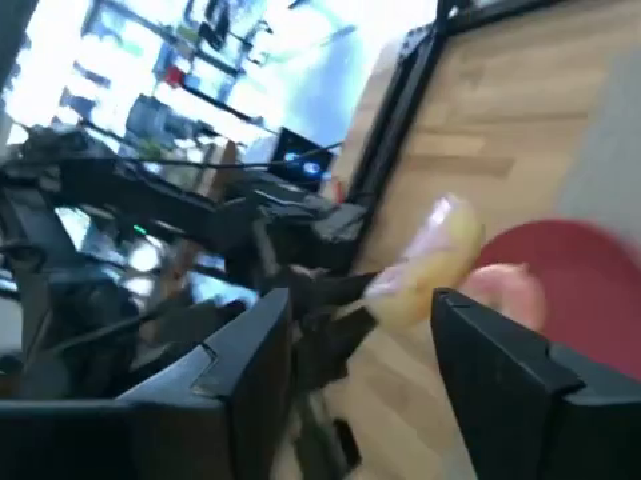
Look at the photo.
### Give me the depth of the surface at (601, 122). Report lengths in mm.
384

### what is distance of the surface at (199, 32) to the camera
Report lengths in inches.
154

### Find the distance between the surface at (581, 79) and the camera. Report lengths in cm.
42

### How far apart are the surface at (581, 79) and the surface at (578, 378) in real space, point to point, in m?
0.45

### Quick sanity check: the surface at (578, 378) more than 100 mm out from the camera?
nope

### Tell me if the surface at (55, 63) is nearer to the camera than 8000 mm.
yep

